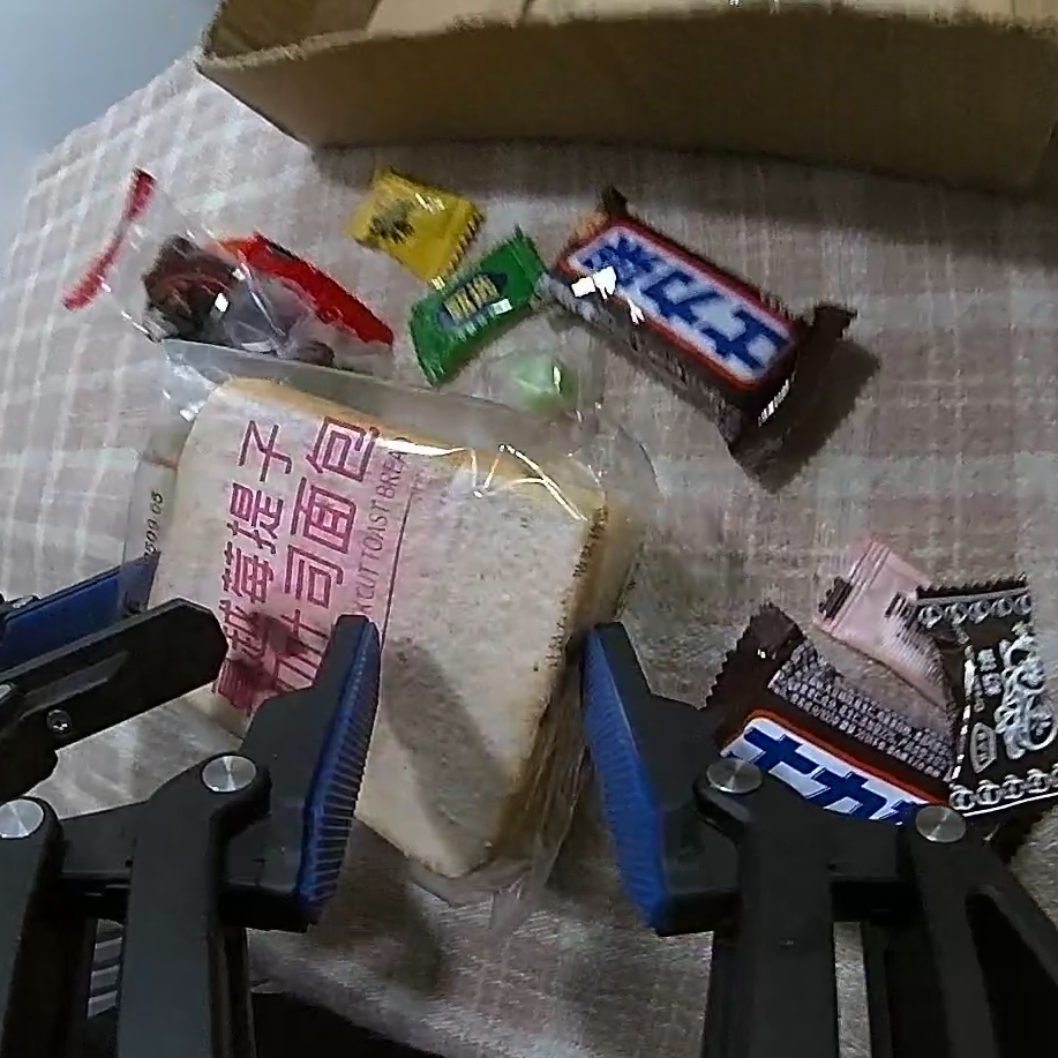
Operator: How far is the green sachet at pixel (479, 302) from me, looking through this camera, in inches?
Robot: 7.8 in.
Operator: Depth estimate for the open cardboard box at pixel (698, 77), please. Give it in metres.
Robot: 0.137 m.
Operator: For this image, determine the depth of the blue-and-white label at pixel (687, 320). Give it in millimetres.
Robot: 150 mm.
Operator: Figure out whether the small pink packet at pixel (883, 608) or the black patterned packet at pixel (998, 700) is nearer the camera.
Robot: The black patterned packet.
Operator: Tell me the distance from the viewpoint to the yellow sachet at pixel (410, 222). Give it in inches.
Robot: 8.4 in.
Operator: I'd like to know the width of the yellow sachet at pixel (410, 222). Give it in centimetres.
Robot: 2.7 cm.
